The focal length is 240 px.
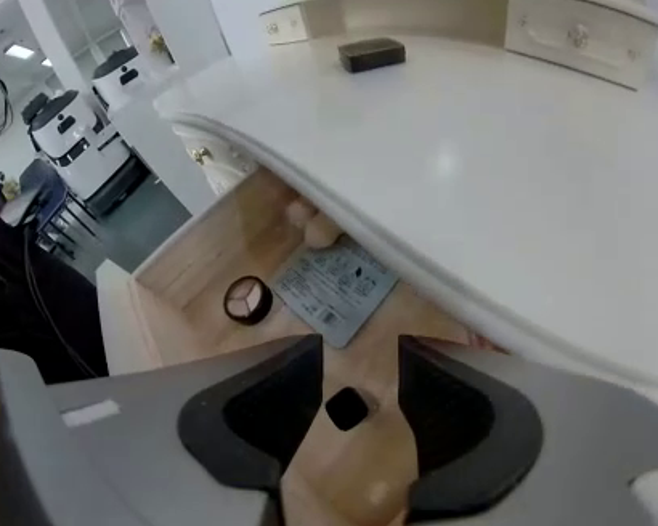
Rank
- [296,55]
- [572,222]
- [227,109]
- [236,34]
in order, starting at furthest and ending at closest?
[236,34] > [296,55] > [227,109] > [572,222]

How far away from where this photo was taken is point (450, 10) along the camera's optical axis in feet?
0.712

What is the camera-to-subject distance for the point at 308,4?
0.301 meters

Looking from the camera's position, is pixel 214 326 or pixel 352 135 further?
pixel 214 326

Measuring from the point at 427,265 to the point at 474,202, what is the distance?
39 mm

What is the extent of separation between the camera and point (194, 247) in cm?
25.2

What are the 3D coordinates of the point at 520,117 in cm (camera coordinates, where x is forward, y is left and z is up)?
(11.2, -12.8, 9.3)

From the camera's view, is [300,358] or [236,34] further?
[236,34]

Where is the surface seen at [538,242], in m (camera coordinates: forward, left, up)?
(0.077, -0.084, 0.005)

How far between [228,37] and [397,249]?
4.241 feet

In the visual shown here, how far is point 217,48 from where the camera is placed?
2.649 ft

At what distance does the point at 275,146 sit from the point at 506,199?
14.8 centimetres

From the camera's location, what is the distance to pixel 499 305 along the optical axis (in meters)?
0.073

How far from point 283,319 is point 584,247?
24.0 cm

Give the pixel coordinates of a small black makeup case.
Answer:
(349, 409)

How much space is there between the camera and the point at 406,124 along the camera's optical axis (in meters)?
0.134

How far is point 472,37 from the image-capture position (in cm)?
20.9

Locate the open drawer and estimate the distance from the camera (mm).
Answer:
[153,279], 234 mm

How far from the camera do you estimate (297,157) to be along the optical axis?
14.3 centimetres
